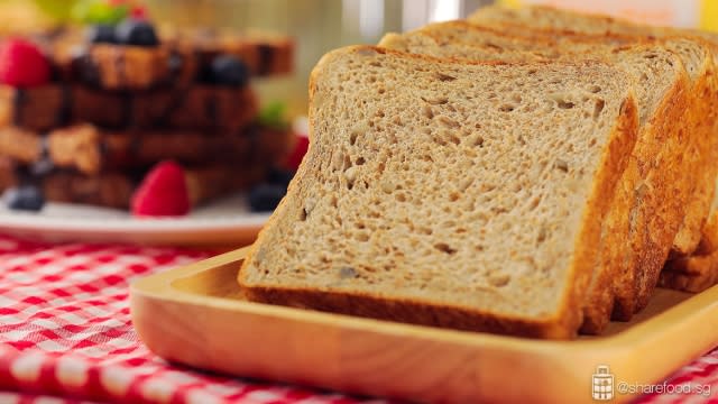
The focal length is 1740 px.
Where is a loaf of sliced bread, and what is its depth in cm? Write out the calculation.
Position in the image: (450, 191)
Edges: (245, 262), (632, 144)
Size in the image = √((632 - 245)² + (262 - 144)²) = 405 px
Real size ≈ 13.0 cm
Depth = focal length × real size / size in the image = 1740 × 13.0 / 405 = 55.9 cm
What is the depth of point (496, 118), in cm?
56.7
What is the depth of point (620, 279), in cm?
55.7
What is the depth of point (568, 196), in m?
0.54
